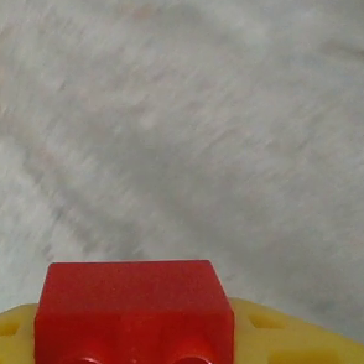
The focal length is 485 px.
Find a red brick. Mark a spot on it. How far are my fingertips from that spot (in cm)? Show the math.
Where the fingertips would meet: pixel (132, 328), depth ~ 9.3 cm
Red brick: pixel (134, 337), depth ~ 6.6 cm
Ahead = object depth - fingertip depth = 6.6 - 9.3 = -2.7 cm
Right of the fingertips ~ 0.0 cm
Down from the fingertips ~ -0.9 cm
Distance = sqrt(ahead**2 + right**2 + down**2) = sqrt((-2.7)**2 + 0.0**2 + (-0.9)**2) = 2.8 cm
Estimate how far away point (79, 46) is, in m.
0.170
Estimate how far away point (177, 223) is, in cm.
16.7
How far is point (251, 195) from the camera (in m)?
0.167
